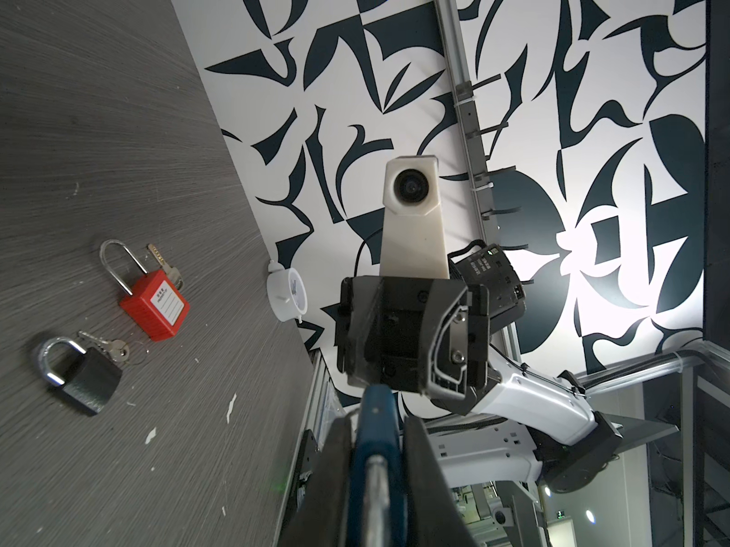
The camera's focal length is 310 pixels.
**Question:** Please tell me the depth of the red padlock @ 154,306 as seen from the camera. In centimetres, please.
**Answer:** About 26.3 centimetres

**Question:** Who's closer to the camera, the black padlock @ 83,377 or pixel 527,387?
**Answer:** The black padlock @ 83,377

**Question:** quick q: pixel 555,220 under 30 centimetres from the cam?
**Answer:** No

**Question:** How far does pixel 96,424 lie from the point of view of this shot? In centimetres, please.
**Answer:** About 21.5 centimetres

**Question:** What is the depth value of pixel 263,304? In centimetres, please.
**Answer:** About 51.7 centimetres

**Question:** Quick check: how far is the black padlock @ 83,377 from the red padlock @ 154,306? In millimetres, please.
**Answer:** About 70 millimetres

